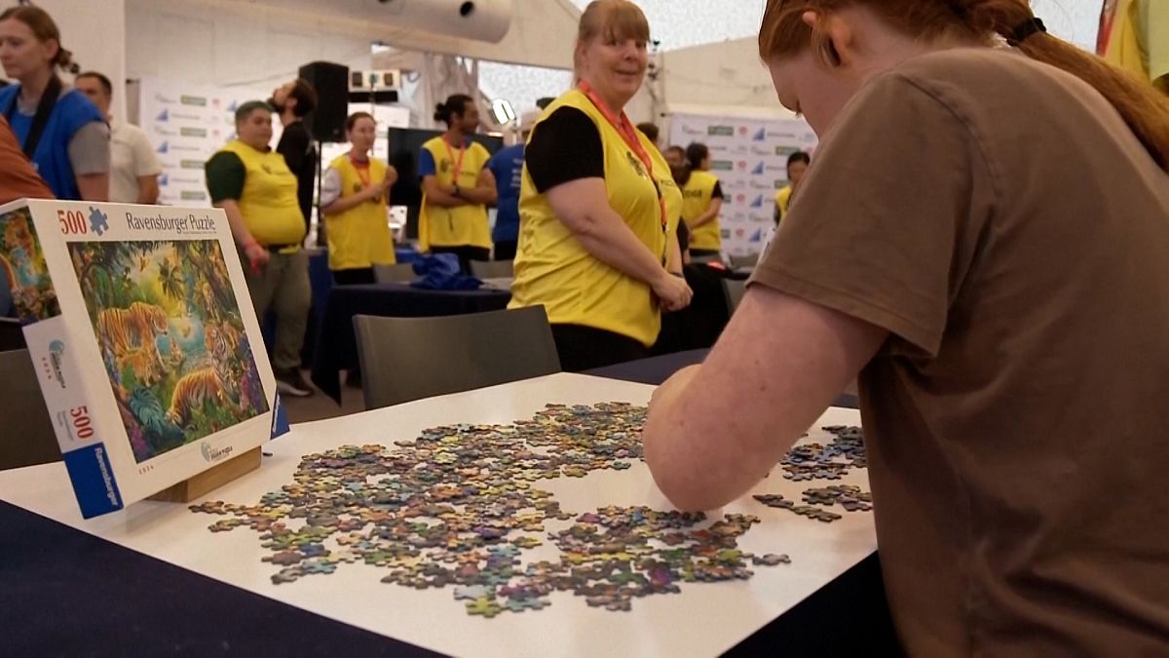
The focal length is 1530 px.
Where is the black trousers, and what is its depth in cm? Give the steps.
Position in the image: (592, 348)
Edges: (556, 344), (649, 351)
Size in the image = sqrt((649 - 556)**2 + (351 - 344)**2) = 93 px
Actual size ~ 28.1 cm
Distance from the camera = focal length * actual size / size in the image = 1530 * 28.1 / 93 = 462.3 cm
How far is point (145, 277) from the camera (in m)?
3.155
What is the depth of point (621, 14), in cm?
468.5
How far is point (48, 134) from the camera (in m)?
5.299
